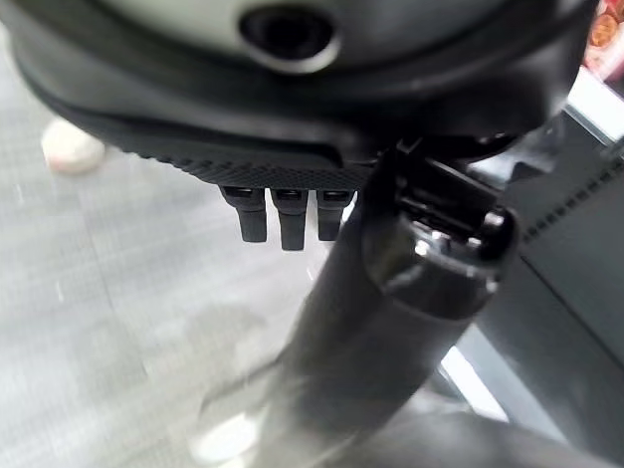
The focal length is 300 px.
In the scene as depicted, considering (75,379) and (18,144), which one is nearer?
(75,379)

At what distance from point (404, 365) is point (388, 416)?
0.065ft

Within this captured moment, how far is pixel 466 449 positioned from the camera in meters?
0.093

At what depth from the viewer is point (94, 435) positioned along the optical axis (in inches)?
17.10

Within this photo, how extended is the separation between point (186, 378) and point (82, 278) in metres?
0.253

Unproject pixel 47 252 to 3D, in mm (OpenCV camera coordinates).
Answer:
(-462, 33, 548)

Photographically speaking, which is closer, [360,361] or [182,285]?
[360,361]

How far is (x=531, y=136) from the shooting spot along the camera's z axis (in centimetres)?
6.1

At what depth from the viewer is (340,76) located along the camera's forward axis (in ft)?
0.159

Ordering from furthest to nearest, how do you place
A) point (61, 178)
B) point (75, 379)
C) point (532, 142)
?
point (61, 178)
point (75, 379)
point (532, 142)

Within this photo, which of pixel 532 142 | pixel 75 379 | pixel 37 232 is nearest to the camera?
pixel 532 142

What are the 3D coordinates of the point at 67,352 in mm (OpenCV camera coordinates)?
(-379, 185, 478)

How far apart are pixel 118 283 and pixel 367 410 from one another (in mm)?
591

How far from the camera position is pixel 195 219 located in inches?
25.10

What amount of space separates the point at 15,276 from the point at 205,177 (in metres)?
0.641

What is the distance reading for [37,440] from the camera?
1.372ft

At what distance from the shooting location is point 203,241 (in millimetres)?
617

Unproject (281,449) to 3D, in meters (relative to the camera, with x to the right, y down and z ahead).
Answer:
(-0.009, 0.061, 0.084)

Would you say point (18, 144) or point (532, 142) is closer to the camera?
point (532, 142)

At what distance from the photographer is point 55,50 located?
45 mm

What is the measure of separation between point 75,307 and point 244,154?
0.603 meters

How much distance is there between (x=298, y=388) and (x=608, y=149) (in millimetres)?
355

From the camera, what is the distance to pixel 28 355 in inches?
18.35
